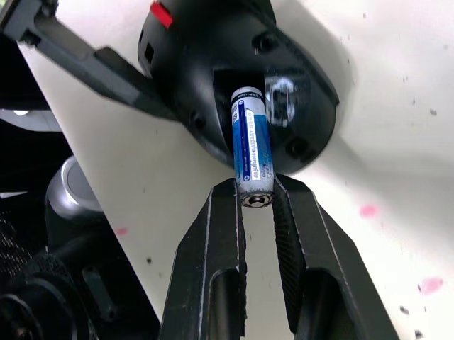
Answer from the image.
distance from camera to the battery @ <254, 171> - 9 centimetres
